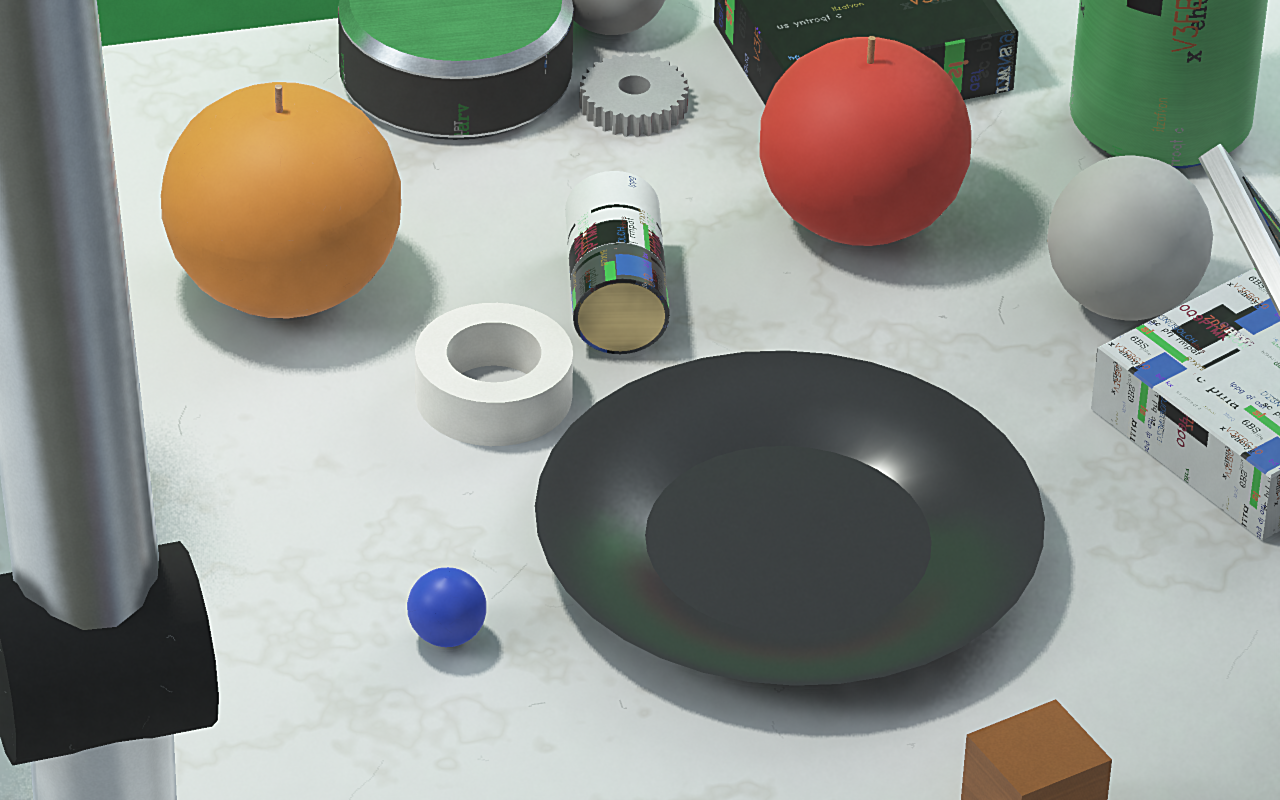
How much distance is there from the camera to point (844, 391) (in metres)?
1.732

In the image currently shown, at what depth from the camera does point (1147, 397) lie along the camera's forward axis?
1717mm

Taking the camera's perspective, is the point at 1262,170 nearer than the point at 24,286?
No

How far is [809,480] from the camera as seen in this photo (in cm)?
171.0

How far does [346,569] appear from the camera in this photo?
1.676m

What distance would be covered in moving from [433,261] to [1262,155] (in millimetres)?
305

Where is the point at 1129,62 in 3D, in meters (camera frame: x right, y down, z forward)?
(0.173, -0.119, 1.821)

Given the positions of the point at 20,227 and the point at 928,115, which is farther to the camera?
the point at 928,115

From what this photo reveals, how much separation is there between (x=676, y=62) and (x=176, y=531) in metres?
0.313

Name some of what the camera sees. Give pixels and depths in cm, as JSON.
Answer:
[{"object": "gear", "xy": [634, 95], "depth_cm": 186.4}]

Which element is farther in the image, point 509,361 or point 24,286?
point 509,361

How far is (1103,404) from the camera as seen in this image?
174.0 cm

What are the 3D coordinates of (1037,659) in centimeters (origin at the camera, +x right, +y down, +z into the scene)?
(12.7, 8.3, 165.1)

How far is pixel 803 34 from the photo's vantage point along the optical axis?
1.864 m

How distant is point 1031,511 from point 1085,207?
0.416 feet

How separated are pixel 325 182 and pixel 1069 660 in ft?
0.981

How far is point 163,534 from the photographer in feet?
5.535

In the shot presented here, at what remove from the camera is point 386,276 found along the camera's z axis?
1794mm
